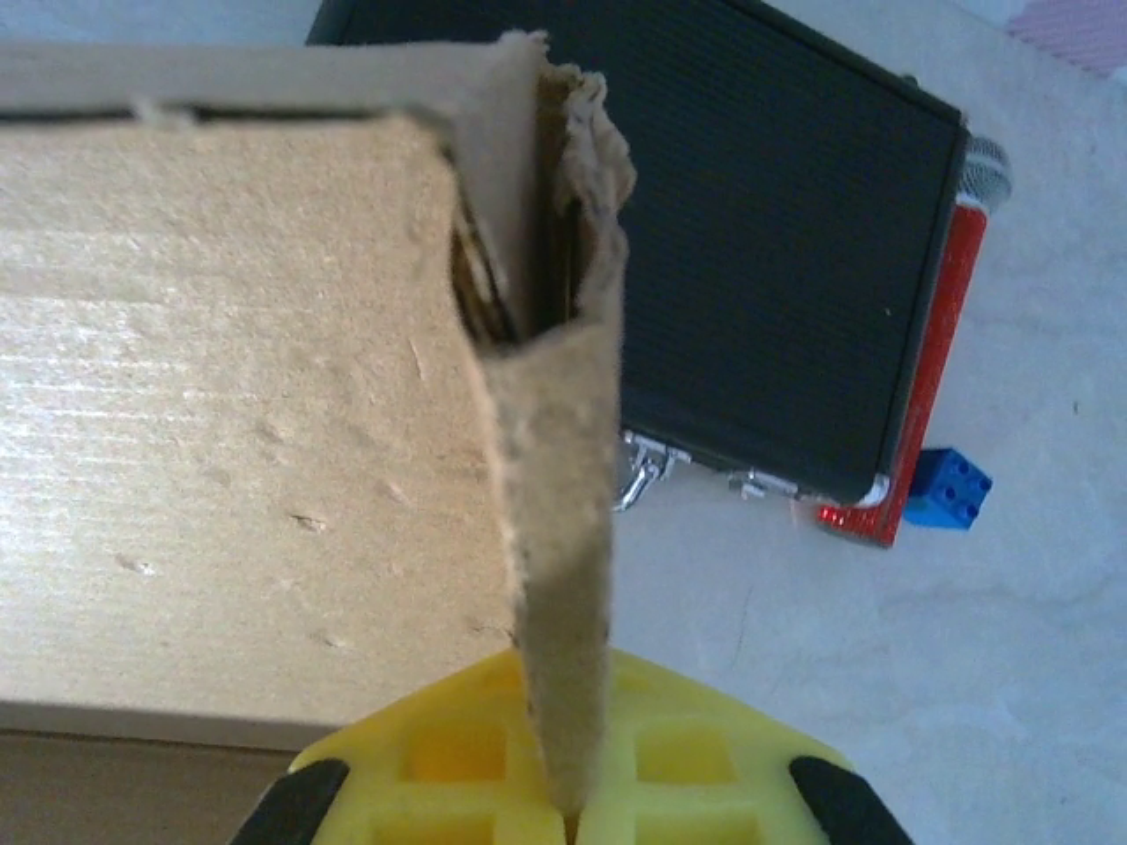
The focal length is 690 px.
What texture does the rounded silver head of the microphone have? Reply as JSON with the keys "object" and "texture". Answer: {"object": "microphone head", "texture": "mesh"}
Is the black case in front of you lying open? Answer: No, it's closed
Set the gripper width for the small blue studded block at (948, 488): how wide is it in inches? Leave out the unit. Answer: 1.5
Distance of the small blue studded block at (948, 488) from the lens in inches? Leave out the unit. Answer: 13.8
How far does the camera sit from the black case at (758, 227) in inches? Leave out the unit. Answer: 11.9
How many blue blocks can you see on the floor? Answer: One
